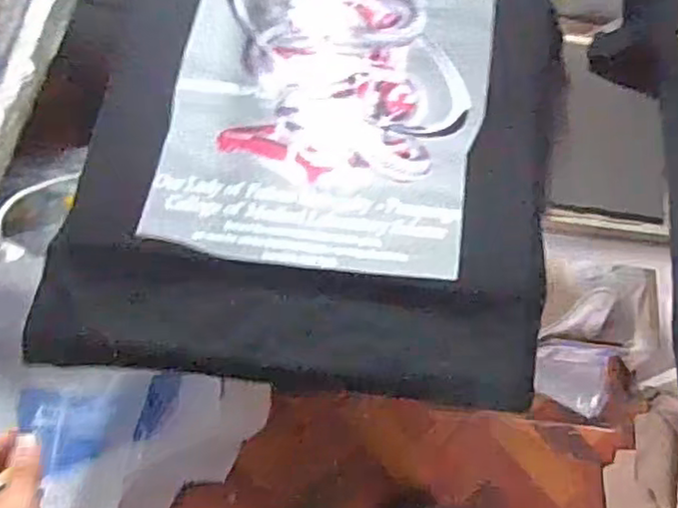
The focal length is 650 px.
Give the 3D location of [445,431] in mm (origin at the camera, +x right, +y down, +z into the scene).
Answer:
(249, 407, 1494)

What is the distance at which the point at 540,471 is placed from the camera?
143.8cm

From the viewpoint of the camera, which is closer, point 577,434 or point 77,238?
point 77,238

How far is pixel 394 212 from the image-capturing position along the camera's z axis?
0.59 metres

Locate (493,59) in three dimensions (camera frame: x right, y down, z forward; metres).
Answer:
(0.161, -0.202, 0.654)

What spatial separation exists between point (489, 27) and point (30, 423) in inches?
29.84

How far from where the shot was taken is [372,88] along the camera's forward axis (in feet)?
2.14

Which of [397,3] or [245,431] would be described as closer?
[397,3]

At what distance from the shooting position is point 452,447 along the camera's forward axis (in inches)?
58.66

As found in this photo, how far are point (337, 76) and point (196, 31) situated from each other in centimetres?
15.3

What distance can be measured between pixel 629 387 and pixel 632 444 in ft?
0.40

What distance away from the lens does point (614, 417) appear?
1.42 meters

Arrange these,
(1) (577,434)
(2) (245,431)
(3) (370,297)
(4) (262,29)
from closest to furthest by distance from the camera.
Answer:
(3) (370,297) → (4) (262,29) → (2) (245,431) → (1) (577,434)

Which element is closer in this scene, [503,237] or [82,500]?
[503,237]

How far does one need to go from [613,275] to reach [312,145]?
2.697 feet

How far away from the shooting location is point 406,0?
2.257ft

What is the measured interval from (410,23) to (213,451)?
1.896ft

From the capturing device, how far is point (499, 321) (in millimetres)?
574

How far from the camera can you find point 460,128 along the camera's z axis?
0.62 m

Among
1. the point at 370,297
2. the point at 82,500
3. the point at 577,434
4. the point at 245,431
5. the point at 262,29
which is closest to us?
the point at 370,297

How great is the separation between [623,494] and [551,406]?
0.760 ft

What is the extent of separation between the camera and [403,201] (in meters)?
0.60

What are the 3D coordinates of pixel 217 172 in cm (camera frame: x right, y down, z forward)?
(-11.2, -7.7, 61.8)
